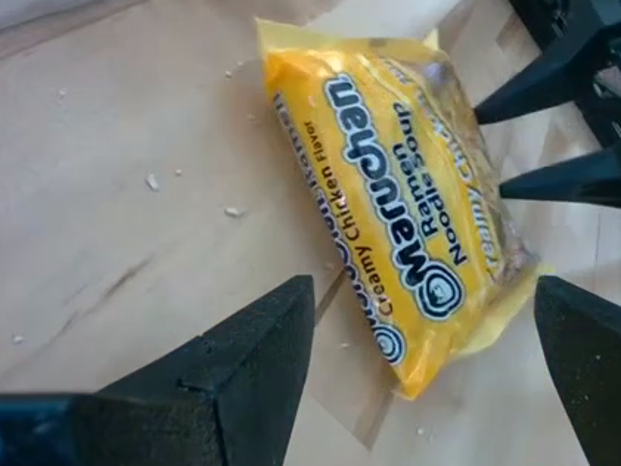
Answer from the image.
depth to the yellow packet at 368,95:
0.186m
